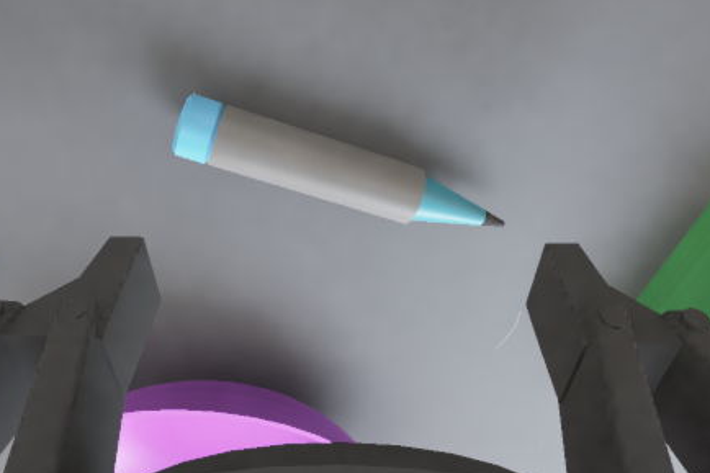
Does the ray from the fingers go within 2in of the bowl located at 210,434? Answer in JSON.
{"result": false}
Does the ray from the fingers go within 1.5in of the surface at 403,344? Answer in JSON.
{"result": false}
Does the ray from the fingers go within 0.3in of the marker located at 318,166? Answer in JSON.
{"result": false}
Does the ray from the fingers go within 2in of the surface at 599,256? Answer in JSON.
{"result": false}
To get my fingers lined up with the surface at 470,442, which way and how far do I move sideways, in inches? Round it. Answer in JSON. Positive means right.
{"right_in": 2}
